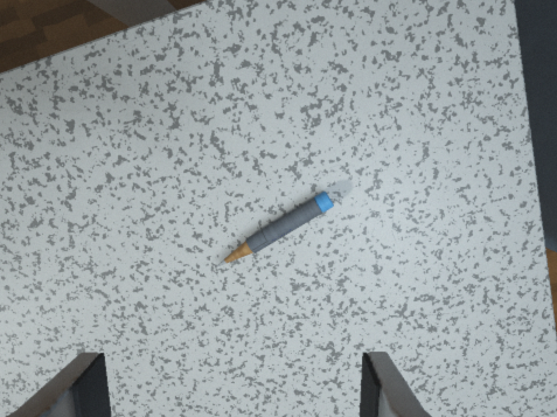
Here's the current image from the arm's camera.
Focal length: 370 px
* **tool-frame move to the surface at <313, 12>:** right: 37 mm, up: 163 mm, forward: 219 mm
* **tool tip to the marker:** 213 mm
